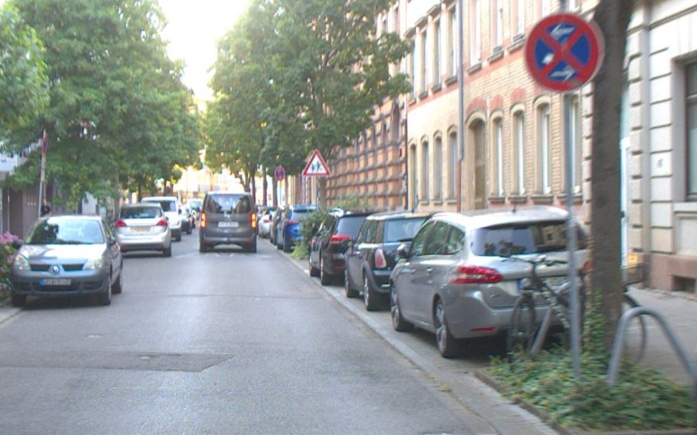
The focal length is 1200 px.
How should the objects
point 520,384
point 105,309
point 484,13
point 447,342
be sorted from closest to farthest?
point 520,384
point 447,342
point 105,309
point 484,13

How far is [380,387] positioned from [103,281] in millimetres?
9332

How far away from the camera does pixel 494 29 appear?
3054 centimetres

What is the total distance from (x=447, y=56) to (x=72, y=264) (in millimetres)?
19644

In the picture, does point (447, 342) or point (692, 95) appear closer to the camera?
point (447, 342)

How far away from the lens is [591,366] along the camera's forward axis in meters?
9.89

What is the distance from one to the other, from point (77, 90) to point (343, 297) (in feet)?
58.4

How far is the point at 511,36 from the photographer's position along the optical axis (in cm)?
2859

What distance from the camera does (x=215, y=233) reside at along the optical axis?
37.9m

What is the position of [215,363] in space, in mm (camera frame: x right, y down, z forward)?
(-1383, 1442, 12418)

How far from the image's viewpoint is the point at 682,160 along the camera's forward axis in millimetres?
18623

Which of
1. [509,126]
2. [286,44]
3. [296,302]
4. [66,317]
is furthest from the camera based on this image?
[286,44]

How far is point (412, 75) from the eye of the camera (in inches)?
1710

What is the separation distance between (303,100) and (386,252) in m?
16.4

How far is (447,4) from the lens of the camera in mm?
36192

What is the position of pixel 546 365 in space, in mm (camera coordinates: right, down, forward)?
(1646, 1184, 10209)

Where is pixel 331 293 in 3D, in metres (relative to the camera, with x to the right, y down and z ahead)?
(-0.31, 1.29, 21.54)

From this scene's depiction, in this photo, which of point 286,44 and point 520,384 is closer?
point 520,384

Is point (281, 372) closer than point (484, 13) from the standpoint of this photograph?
Yes

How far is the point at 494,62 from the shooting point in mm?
30206

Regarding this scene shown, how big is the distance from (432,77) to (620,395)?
30.7 m

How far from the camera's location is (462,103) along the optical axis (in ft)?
112

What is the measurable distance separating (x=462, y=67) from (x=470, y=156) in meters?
2.49
